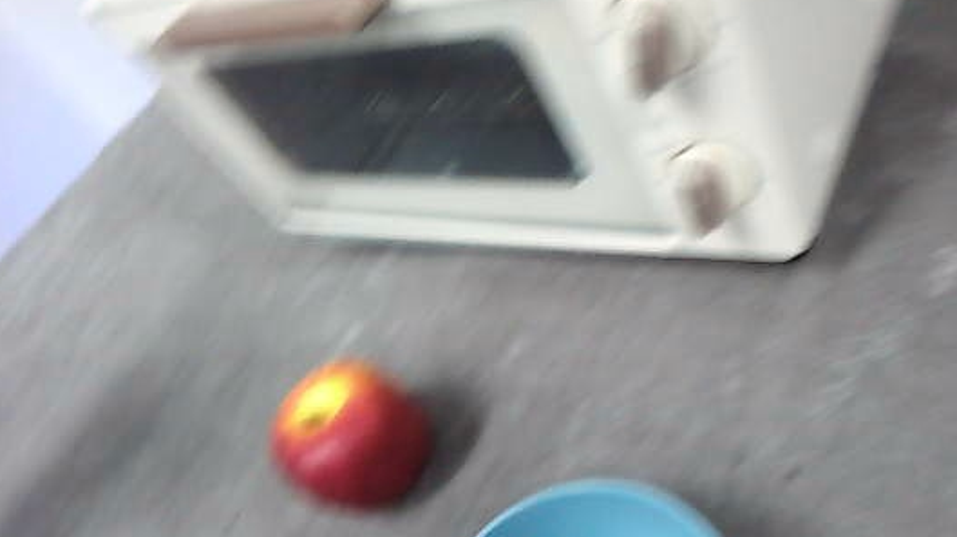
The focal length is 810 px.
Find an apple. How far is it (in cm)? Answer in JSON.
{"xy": [350, 433], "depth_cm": 37.5}
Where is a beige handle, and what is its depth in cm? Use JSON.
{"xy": [342, 11], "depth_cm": 32.8}
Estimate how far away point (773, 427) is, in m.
0.361
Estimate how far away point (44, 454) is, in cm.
56.1
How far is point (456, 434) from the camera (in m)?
0.430
